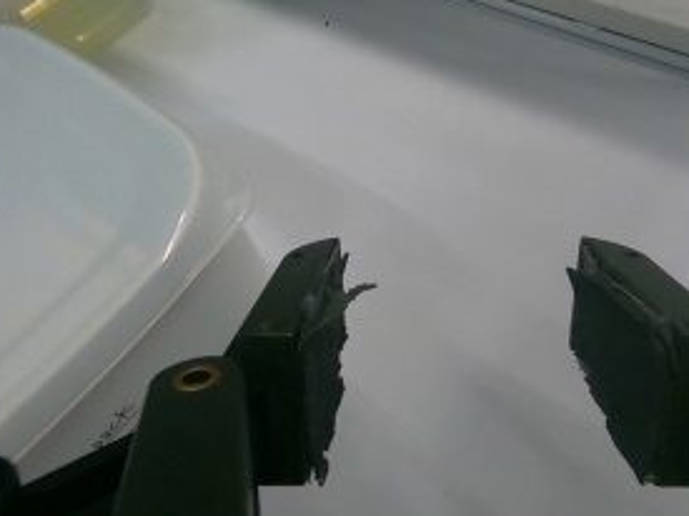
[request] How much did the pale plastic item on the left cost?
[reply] Can't tell from the photo.
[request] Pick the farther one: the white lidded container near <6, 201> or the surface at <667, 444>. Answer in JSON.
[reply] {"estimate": "white lidded container near <6, 201>"}
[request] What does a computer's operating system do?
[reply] Manages hardware and runs programs.
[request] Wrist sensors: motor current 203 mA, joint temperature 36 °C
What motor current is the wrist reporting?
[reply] The wrist reports a motor current of 203 mA.
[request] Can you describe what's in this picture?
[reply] Two dark gripper fingers with ragged pads are open above a white surface, with a pale, rounded plastic container on the left and part of a yellowish translucent object in the top left corner.
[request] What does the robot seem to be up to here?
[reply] Unclear; its open gripper holds nothing.
